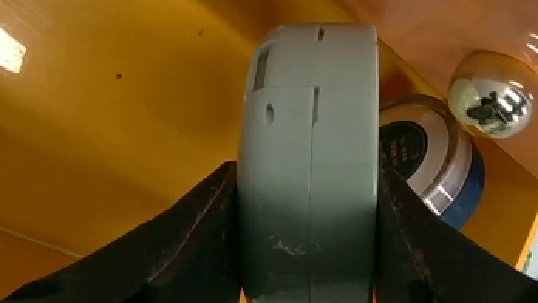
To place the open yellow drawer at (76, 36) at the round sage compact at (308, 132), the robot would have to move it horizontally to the right in the image.
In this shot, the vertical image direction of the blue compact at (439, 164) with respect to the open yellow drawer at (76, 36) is down.
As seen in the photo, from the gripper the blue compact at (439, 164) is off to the right.
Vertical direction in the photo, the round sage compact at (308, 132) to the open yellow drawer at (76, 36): up.
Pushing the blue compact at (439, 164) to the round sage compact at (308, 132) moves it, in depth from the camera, closer
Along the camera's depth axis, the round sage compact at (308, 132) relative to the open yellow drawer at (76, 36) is closer.
